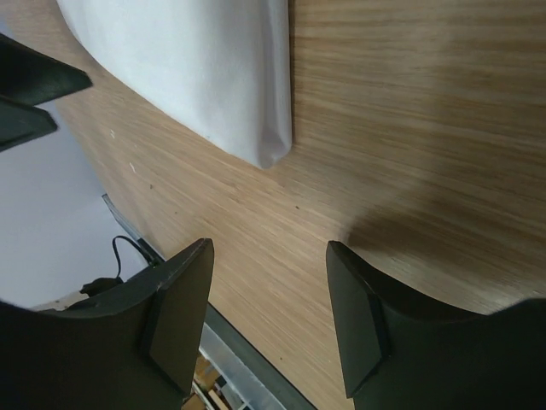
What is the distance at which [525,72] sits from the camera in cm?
6.9

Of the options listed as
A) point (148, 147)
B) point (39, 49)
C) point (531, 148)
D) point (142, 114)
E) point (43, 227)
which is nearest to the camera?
point (531, 148)

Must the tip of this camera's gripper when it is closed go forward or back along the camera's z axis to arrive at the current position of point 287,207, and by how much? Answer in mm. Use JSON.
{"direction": "forward", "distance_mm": 23}

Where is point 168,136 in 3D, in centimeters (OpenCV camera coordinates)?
(-7.8, -5.0, 24.6)

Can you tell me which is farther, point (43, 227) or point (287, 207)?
point (43, 227)

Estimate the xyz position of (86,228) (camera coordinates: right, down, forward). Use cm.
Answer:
(-45.8, 5.8, 80.8)

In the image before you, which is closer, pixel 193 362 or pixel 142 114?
pixel 193 362

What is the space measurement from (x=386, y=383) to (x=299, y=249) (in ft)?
0.386

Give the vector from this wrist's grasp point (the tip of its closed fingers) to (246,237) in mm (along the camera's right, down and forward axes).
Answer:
(-17, 6, 88)

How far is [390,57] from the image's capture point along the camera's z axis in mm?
88

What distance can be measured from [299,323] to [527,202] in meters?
0.199

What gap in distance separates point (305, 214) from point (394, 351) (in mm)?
101

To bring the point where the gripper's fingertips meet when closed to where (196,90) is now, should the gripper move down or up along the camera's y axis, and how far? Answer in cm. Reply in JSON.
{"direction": "up", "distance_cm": 6.1}

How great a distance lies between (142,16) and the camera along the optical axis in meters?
0.125

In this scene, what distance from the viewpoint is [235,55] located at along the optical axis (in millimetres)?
109

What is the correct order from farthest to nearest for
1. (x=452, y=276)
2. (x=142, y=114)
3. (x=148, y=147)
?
(x=148, y=147), (x=142, y=114), (x=452, y=276)

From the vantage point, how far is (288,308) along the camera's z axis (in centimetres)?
25.4

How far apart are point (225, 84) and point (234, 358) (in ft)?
1.792

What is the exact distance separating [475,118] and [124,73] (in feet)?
0.497

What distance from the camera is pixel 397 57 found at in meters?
0.087

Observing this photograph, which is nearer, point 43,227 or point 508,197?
point 508,197

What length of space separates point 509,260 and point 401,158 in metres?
0.042

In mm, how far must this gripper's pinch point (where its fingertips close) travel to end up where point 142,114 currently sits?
176

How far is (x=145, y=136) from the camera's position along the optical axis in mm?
288

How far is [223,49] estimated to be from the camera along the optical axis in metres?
0.108

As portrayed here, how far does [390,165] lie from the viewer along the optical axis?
0.108 meters

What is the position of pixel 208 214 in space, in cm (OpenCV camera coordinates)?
(-5.4, 0.8, 27.5)
